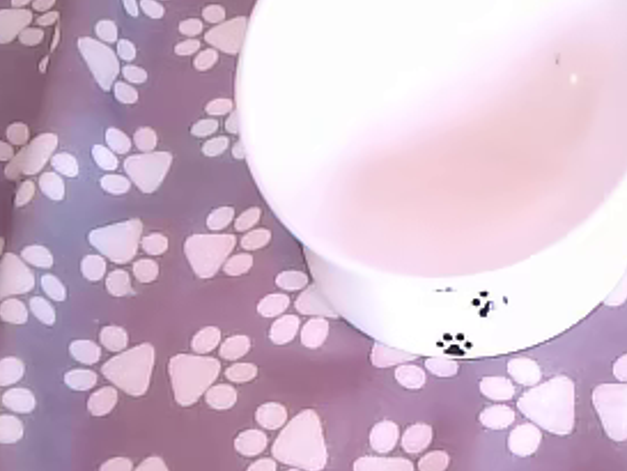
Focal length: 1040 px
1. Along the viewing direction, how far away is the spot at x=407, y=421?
Roughly 33.4 cm.
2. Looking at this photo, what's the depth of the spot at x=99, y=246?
Roughly 39.7 cm from the viewpoint.
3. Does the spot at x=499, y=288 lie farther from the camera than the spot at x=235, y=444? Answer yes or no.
no
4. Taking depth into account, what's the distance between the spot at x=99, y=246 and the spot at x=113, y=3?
Around 11.0 cm, point to point.
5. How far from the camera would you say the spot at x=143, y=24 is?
Roughly 45.4 cm from the viewpoint.
